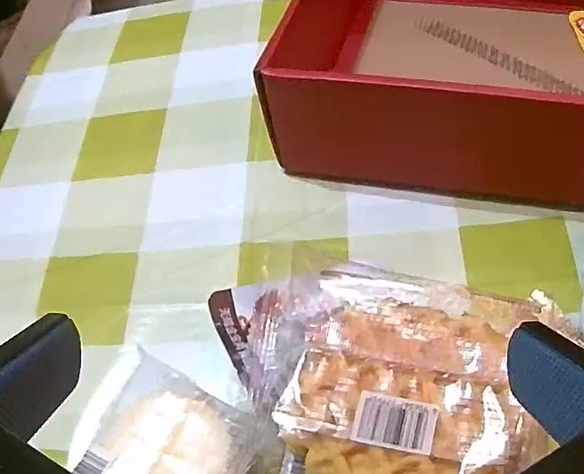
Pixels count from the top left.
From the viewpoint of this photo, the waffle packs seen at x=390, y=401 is 8.5 inches away.
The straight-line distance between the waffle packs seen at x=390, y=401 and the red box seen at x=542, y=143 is 5.7 inches.
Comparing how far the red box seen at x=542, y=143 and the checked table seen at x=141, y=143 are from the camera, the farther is the checked table.
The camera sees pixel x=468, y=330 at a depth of 8.9 inches.
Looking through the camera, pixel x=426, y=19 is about 16.7 inches away.
